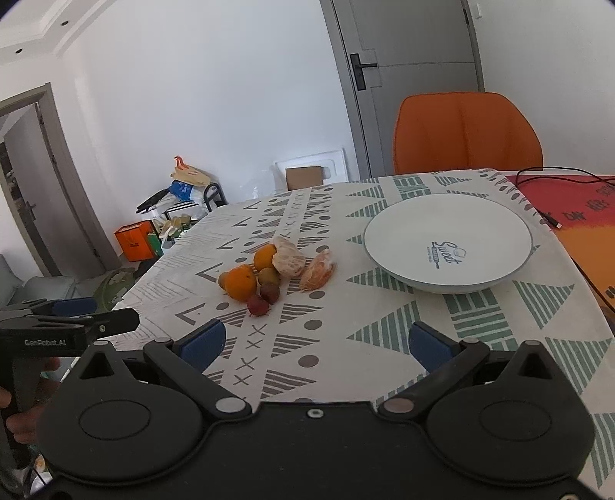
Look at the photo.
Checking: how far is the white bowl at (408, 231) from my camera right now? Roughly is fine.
0.4 meters

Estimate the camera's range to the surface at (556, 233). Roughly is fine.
0.3 meters

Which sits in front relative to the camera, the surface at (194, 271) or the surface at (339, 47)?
The surface at (194, 271)

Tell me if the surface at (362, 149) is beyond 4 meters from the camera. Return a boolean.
False

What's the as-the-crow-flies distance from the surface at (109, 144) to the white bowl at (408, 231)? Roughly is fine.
2.6 meters

